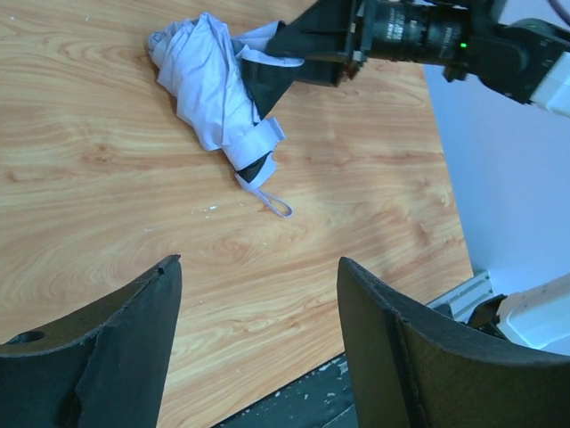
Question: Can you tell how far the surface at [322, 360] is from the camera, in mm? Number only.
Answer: 479

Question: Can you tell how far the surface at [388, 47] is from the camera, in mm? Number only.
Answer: 400

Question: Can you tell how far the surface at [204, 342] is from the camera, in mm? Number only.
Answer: 377

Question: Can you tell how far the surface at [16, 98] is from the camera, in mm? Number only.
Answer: 302

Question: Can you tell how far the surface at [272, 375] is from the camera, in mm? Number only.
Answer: 425

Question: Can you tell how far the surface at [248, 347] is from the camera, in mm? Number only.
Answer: 411

